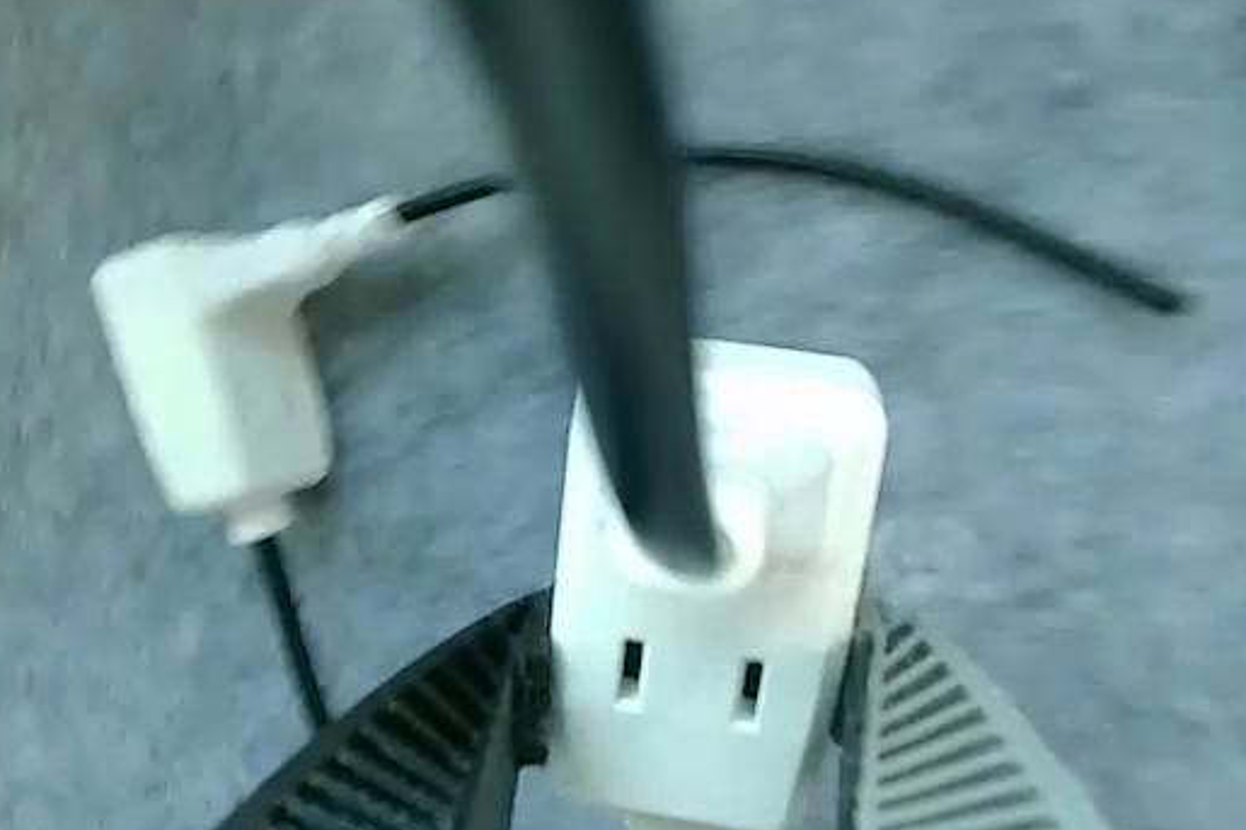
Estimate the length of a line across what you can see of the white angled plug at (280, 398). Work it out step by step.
Real size: about 4.7 cm
Endpoints: (251, 233), (296, 490)
Apparent size = sqrt((296 - 251)^2 + (490 - 233)^2) = 261 px
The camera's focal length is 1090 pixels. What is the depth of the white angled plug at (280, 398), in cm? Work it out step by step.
Distance from the camera = focal length * real size / apparent size = 1090 * 4.7 / 261 = 19.6 cm
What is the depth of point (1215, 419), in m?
0.156
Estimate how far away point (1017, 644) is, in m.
0.173
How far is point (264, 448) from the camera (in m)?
0.198
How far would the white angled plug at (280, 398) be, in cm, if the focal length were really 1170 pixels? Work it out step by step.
Distance from the camera = focal length * real size / apparent size = 1170 * 4.7 / 261 = 21.1 cm
